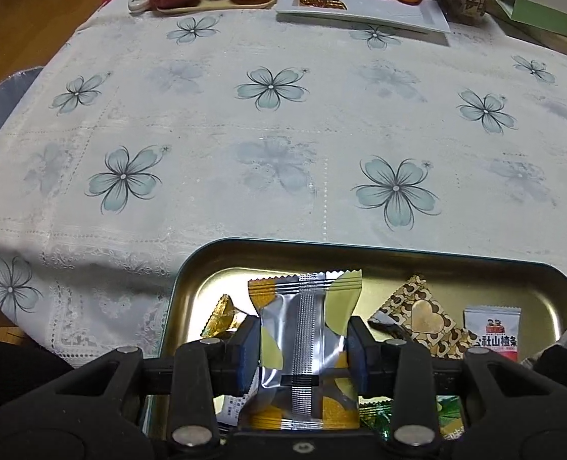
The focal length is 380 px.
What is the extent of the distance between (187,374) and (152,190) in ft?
0.89

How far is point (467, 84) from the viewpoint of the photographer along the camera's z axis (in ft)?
1.34

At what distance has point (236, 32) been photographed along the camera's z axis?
1.509 ft

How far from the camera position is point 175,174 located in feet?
1.10

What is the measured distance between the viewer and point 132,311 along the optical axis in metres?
0.31

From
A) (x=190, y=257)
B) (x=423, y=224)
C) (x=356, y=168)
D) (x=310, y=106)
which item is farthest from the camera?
(x=310, y=106)

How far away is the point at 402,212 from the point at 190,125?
22.4 centimetres

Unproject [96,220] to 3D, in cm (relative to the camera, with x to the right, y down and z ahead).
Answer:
(-16.8, -0.9, 31.1)

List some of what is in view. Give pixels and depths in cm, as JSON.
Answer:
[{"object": "tablecloth", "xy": [301, 135], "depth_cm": 35.6}, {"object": "heart-patterned wrapper", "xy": [423, 327], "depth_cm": 23.6}, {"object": "white-and-red packet", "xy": [493, 337], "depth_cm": 23.7}, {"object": "fruit tray", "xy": [221, 1], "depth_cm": 51.2}, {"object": "silver-and-yellow packet", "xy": [304, 337], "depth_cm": 14.9}]

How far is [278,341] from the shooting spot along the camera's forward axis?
0.15 metres

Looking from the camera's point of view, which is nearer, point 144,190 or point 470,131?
point 144,190

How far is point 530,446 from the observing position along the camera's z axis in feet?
0.15

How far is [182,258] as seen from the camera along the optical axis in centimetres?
29.1

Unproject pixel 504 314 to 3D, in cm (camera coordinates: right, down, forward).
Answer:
(16.8, 6.5, 24.8)

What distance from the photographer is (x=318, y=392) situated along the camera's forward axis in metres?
0.13

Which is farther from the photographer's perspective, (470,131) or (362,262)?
(470,131)

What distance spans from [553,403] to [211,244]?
0.22 metres

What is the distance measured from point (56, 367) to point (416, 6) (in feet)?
2.22
